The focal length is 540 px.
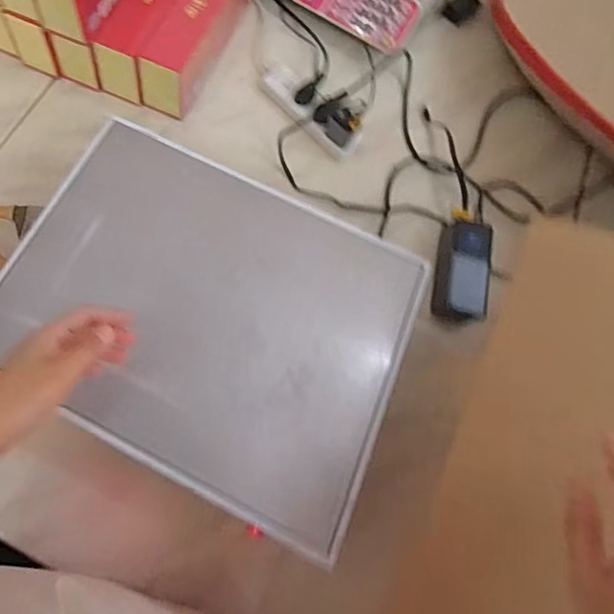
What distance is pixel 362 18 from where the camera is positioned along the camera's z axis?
2.686 ft

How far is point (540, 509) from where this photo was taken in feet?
1.723

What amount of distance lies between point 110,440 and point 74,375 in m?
0.141

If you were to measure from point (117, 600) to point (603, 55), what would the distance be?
1231mm

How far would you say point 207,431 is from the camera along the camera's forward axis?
1.832ft

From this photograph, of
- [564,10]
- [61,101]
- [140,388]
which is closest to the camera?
[140,388]

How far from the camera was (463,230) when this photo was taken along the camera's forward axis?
75.5 cm

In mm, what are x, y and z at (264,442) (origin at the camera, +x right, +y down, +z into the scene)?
(-47, 124, 571)

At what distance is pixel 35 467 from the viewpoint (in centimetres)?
62.0

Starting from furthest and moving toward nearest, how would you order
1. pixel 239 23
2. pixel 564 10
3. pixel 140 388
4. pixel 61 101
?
1. pixel 564 10
2. pixel 239 23
3. pixel 61 101
4. pixel 140 388

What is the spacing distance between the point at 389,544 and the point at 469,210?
17.10 inches

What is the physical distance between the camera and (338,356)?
1.961ft

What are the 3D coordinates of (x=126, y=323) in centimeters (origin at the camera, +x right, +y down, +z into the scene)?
(-15.1, 1.3, 44.7)

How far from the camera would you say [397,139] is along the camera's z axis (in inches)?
32.53

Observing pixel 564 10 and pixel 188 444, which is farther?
pixel 564 10

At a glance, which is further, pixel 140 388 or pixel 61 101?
pixel 61 101

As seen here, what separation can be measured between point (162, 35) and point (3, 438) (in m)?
0.552

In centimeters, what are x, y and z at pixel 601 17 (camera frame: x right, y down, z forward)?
(58.8, -58.7, 109.7)

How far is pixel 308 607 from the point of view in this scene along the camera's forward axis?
63.1 cm

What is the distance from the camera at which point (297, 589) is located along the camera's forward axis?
0.635 m

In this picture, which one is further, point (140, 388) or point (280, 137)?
point (280, 137)

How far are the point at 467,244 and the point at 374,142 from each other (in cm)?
20.5

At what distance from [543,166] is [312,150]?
1.139ft
